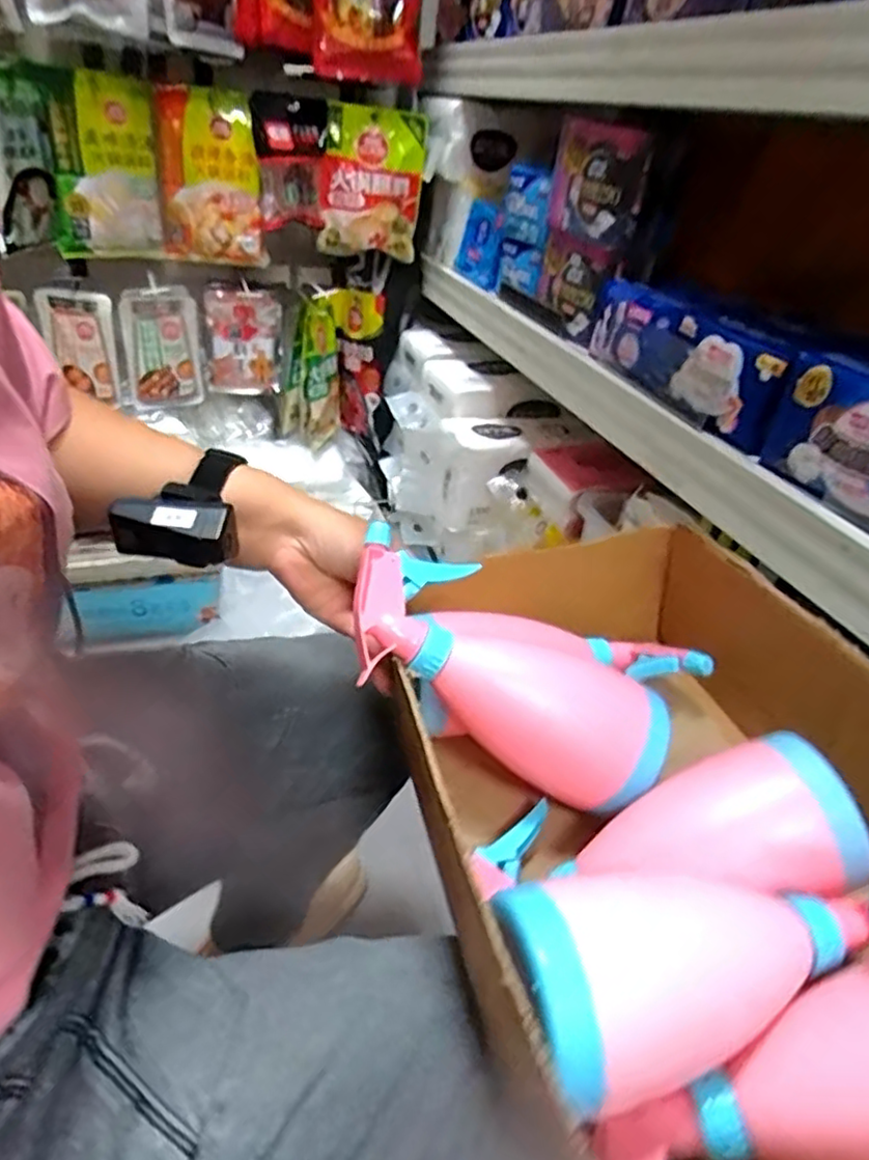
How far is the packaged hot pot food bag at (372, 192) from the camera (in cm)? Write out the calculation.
Edge pixels: (372, 105), (354, 255)
True size ≈ 23.8 cm
Size in the image = √((372 − 354)² + (255 − 105)²) = 151 px
Focal length ≈ 680 px
Distance from the camera = focal length × true size / size in the image = 680 × 23.8 / 151 = 107.2 cm
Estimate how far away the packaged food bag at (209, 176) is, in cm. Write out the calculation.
Edge pixels: (199, 86), (215, 264)
True size ≈ 26.6 cm
Size in the image = √((215 − 199)² + (264 − 86)²) = 179 px
Distance from the camera = focal length × true size / size in the image = 680 × 26.6 / 179 = 101.1 cm
